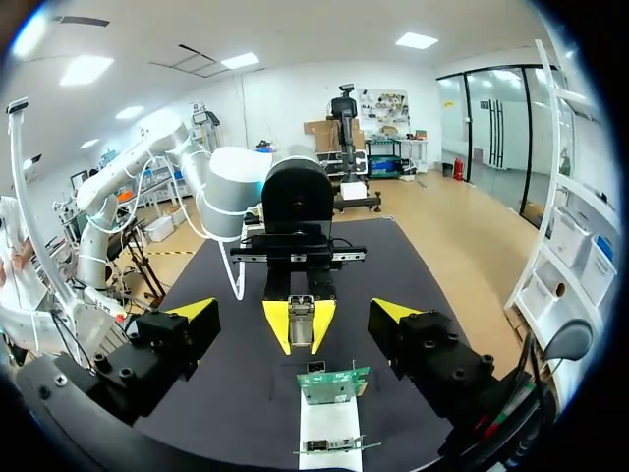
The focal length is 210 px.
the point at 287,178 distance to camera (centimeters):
18.3
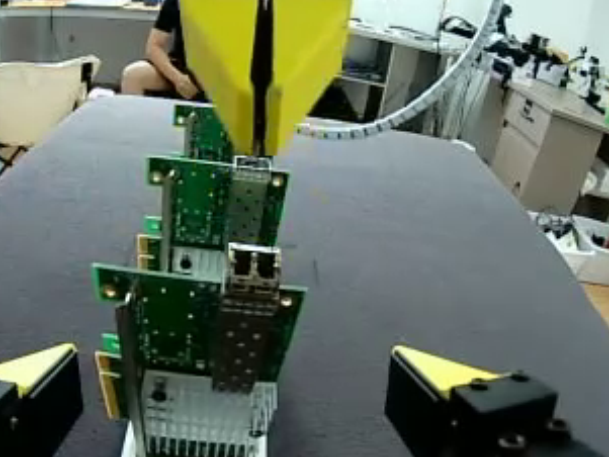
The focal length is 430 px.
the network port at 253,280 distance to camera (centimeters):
11.1
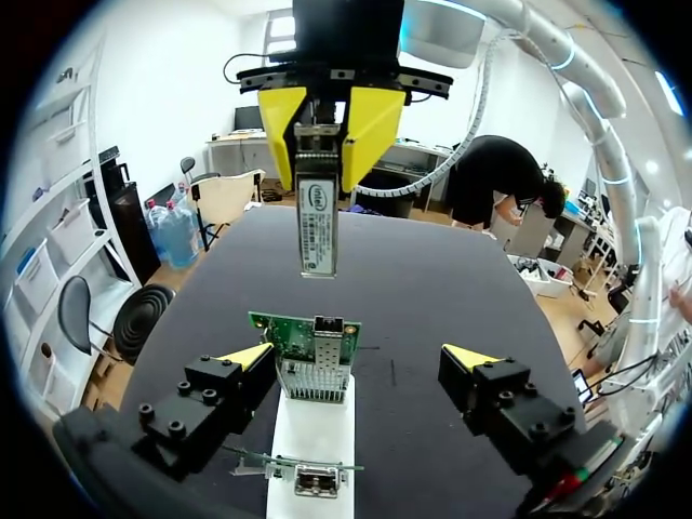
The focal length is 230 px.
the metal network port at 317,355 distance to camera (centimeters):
13.2
